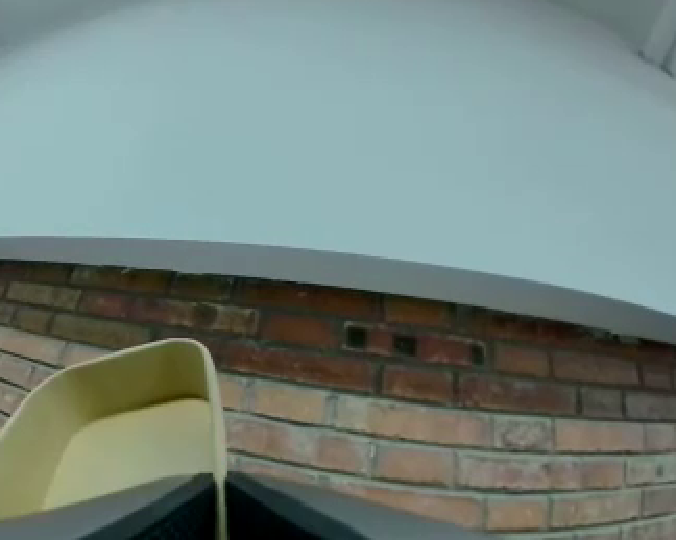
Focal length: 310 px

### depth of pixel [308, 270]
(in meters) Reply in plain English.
The scene depth at pixel [308, 270] is 0.426 m.

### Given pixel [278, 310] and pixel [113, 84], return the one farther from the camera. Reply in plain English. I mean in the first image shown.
Between pixel [278, 310] and pixel [113, 84], the greater distance from the camera belongs to pixel [113, 84].

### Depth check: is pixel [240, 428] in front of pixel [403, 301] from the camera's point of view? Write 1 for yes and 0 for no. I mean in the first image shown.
1

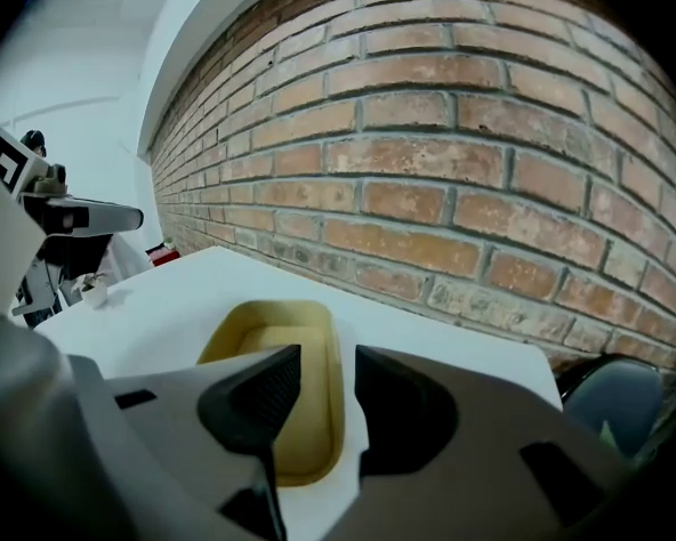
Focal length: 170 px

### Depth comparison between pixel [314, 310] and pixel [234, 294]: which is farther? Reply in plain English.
From the camera's viewpoint, the farther of pixel [314, 310] and pixel [234, 294] is pixel [234, 294].

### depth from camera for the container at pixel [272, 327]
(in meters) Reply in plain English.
Along the camera's viewing axis, the container at pixel [272, 327] is 0.205 m out.

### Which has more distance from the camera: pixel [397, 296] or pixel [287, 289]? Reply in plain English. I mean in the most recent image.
Between pixel [397, 296] and pixel [287, 289], the one that lies farther from the camera is pixel [287, 289].

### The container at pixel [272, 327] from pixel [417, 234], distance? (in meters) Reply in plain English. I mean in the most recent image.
The container at pixel [272, 327] and pixel [417, 234] sit about 0.219 m from each other.

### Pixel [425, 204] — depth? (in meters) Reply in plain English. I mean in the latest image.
From the lens, pixel [425, 204] is about 0.190 m away.

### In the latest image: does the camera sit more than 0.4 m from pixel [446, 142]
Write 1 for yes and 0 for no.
0

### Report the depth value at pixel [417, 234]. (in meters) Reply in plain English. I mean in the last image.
Relative to the camera, pixel [417, 234] sits at a depth of 0.209 m.

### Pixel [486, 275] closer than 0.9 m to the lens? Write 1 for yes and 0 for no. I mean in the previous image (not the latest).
1

